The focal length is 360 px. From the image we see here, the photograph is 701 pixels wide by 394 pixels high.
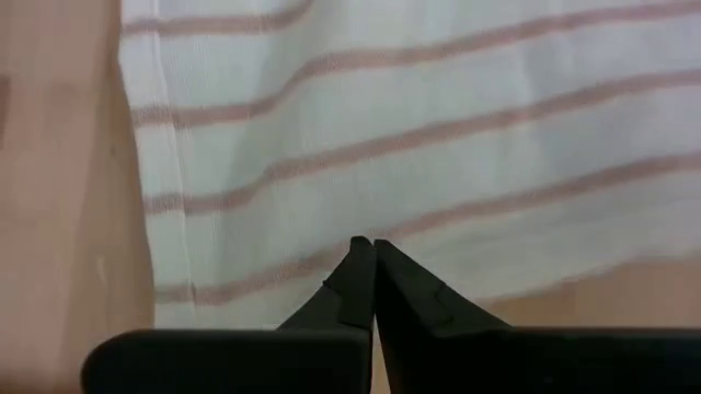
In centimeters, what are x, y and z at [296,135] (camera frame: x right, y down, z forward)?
(-1.9, -2.3, 13.4)

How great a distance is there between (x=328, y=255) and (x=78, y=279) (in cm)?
9.3

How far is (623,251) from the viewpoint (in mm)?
140

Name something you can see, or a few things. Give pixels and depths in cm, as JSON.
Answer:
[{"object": "cloth", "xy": [362, 208], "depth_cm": 13.4}, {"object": "hem", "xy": [144, 164], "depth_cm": 13.2}]

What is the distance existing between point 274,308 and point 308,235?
29 millimetres

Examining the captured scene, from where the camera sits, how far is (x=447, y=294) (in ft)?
0.232

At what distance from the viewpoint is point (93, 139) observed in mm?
134

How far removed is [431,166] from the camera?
0.136 meters

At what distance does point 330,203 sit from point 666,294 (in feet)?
0.453

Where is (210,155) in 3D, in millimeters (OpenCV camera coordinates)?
(-52, -16, 136)

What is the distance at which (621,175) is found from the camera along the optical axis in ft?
0.458

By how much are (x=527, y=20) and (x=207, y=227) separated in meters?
0.149

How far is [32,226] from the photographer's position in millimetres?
132

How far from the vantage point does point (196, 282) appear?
13.0 cm

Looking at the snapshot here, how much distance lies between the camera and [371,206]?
0.442 ft
